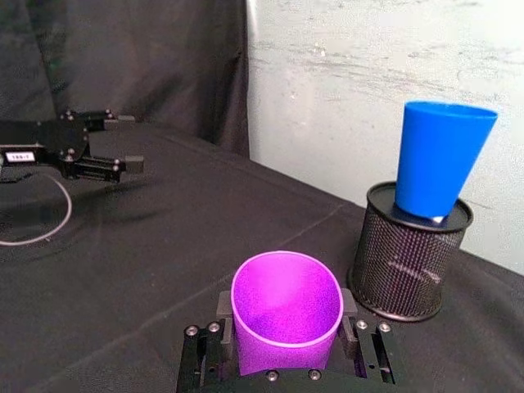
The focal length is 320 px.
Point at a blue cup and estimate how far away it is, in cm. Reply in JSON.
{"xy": [444, 135], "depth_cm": 21.9}
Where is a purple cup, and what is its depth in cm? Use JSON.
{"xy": [286, 295], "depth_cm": 17.3}
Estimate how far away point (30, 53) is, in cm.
64.1
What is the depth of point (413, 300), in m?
0.270
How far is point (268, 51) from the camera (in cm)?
87.1
